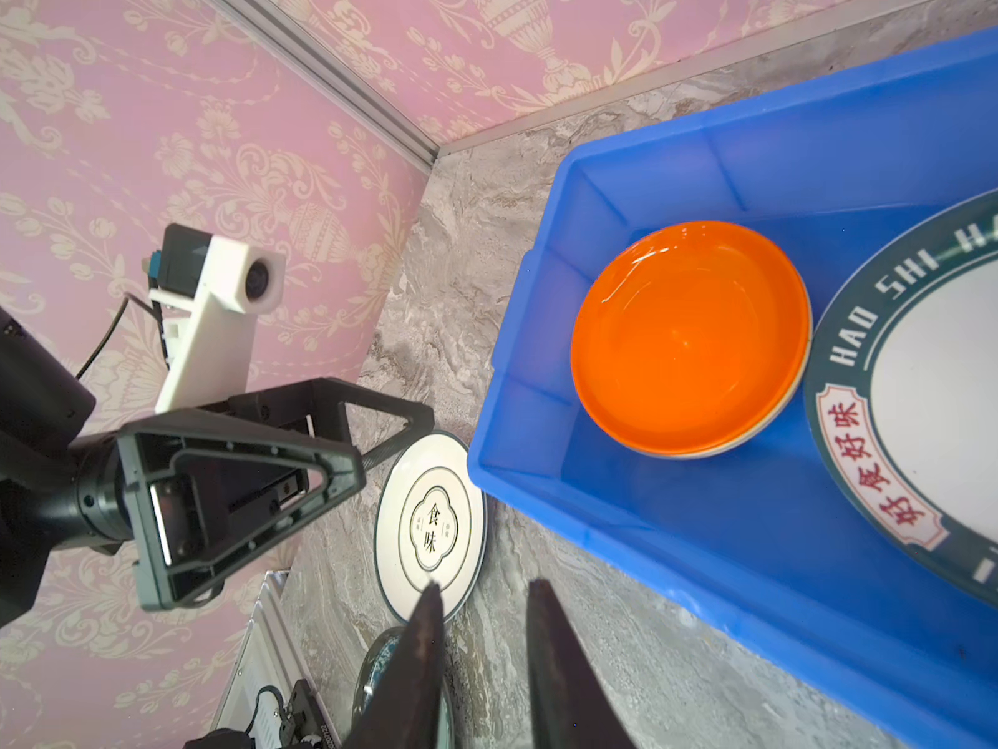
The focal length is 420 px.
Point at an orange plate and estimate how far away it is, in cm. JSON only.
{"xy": [694, 323], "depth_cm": 28.2}
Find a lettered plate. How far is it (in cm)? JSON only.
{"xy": [944, 360], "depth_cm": 20.3}
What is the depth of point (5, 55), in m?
0.44
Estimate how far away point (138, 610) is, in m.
0.60
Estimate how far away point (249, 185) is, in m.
0.60
